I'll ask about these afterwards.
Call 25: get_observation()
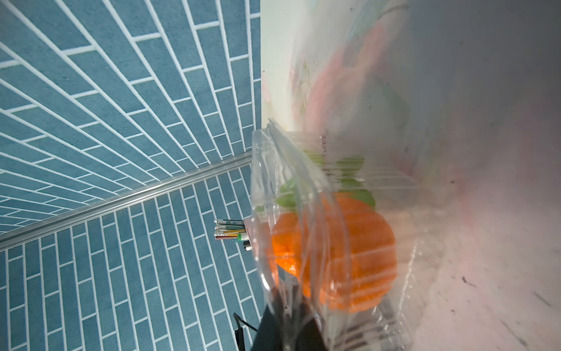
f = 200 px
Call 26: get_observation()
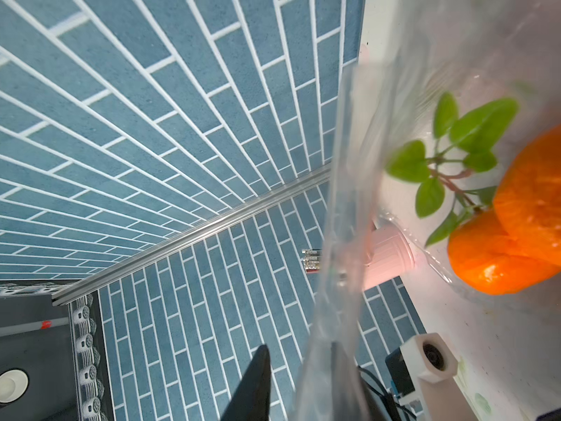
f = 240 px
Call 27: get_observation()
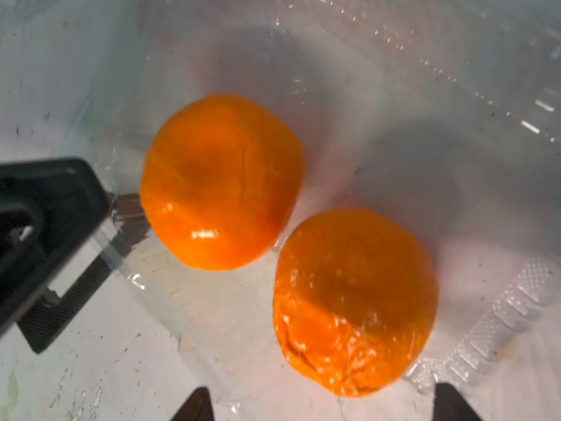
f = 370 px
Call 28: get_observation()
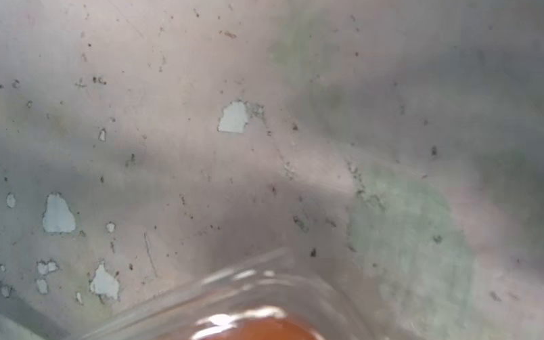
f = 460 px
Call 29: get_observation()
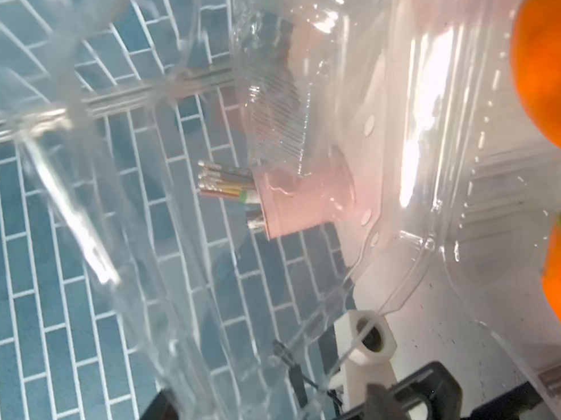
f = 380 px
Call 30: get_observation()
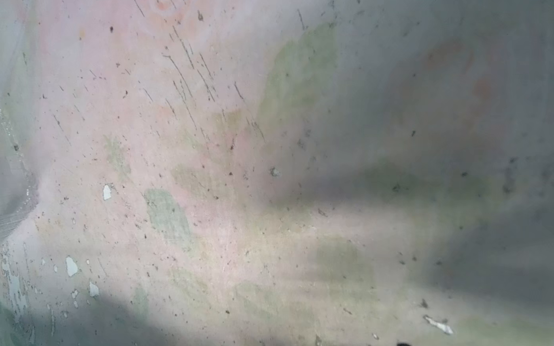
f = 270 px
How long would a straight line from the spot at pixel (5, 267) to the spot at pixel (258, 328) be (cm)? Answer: 36.8 cm
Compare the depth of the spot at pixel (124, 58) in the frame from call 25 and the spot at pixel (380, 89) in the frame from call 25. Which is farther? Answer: the spot at pixel (124, 58) in the frame from call 25
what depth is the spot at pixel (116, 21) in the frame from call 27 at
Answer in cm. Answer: 22.7 cm
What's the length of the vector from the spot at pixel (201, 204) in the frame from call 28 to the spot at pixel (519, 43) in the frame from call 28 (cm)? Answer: 10.6 cm
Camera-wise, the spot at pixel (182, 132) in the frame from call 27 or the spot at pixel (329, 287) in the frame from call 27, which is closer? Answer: the spot at pixel (329, 287) in the frame from call 27
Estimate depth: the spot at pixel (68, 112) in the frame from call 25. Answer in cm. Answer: 31.9 cm
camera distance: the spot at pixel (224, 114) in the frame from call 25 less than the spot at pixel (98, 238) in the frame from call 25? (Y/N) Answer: Y
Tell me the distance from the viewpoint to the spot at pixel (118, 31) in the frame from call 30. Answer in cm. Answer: 18.2 cm
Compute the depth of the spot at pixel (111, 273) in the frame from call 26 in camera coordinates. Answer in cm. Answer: 73.8 cm
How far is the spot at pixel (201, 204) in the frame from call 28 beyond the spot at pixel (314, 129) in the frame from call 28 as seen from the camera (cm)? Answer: 2.2 cm
